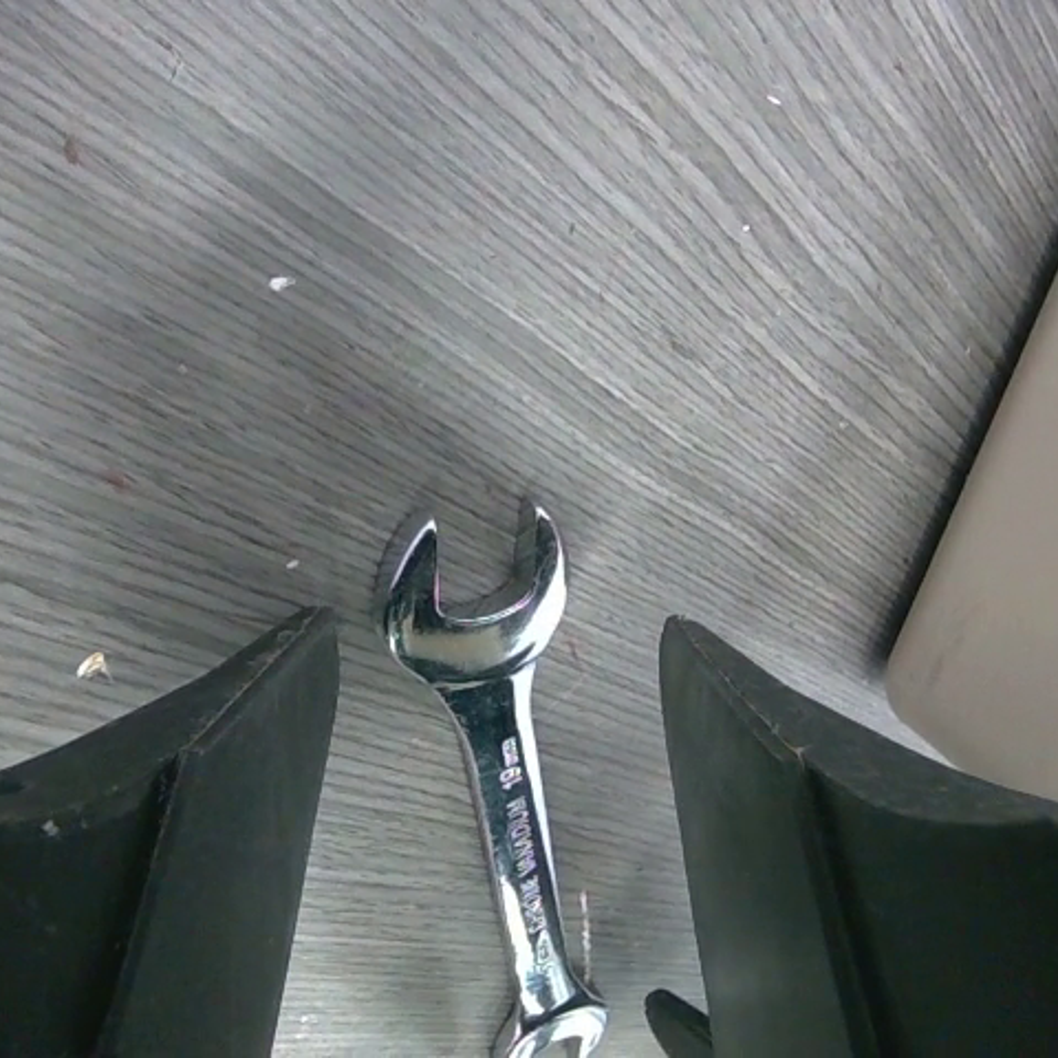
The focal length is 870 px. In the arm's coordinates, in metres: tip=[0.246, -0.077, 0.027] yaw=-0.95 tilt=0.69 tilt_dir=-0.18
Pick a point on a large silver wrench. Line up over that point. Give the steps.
Large silver wrench: pixel (474, 651)
Where the gripper would land: (456, 597)
Offset right in the image: about 0.003 m
Offset up in the image: about -0.012 m
Image right, in the arm's axes = (cos(yaw), sin(yaw)) = (cos(-0.95), sin(-0.95)) = (0.582, -0.813)
Image up, in the arm's axes = (-sin(yaw), cos(yaw)) = (0.813, 0.582)
Move = offset right * image right + offset up * image up = 0.003 * (0.582, -0.813) + (-0.012) * (0.813, 0.582) = (-0.008, -0.009) m
Target = tip + move = (0.246, -0.077) + (-0.008, -0.009) = (0.238, -0.086) m
Length of the move = sqrt((-0.008)^2 + (-0.009)^2) = 0.012 m
Already lined up (within 0.02 m)? 0.012 < 0.02, so yes
